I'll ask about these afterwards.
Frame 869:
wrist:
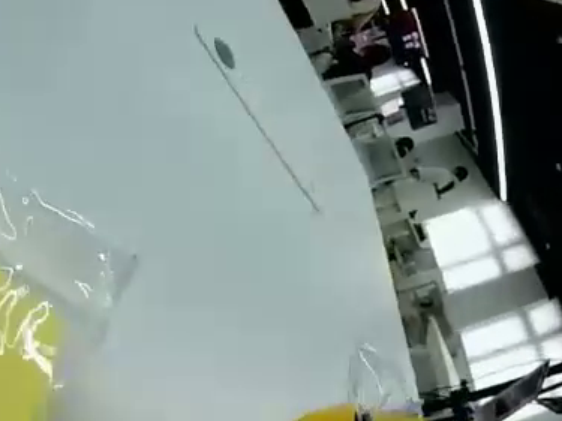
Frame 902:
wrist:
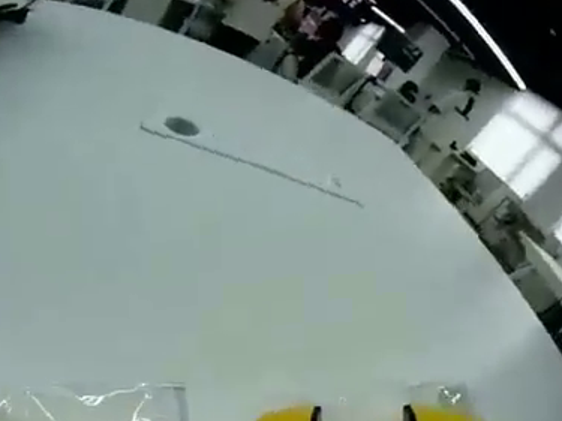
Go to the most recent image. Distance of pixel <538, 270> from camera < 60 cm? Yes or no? no
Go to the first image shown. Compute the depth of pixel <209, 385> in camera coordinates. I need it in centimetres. approx. 14.8 cm
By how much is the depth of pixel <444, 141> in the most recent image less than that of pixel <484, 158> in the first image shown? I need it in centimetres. 199.5 cm
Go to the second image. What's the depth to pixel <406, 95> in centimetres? approx. 283.5 cm
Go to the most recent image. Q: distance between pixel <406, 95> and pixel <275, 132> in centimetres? approx. 285.5 cm
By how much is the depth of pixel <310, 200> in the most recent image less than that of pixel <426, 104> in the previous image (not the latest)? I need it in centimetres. 293.6 cm
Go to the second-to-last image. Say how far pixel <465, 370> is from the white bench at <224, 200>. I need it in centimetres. approx. 471.8 cm
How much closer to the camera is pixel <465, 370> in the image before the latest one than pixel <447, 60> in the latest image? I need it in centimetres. 212.5 cm
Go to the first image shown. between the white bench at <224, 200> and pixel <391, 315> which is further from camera pixel <391, 315>
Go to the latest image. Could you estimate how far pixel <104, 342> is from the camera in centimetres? approx. 12.7 cm
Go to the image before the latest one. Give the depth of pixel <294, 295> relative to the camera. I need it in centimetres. approx. 28.0 cm
